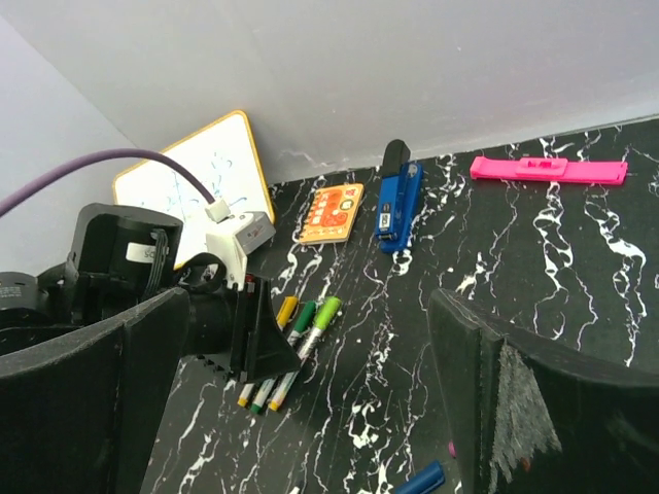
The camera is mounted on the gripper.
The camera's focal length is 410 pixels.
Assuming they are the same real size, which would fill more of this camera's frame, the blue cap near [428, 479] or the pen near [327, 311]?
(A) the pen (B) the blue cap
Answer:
(B)
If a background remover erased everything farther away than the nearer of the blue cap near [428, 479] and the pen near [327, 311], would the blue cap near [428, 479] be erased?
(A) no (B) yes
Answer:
(A)
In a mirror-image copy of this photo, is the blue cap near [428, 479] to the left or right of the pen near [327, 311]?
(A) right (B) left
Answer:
(B)
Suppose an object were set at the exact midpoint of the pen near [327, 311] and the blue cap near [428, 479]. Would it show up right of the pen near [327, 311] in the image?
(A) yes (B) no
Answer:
(A)
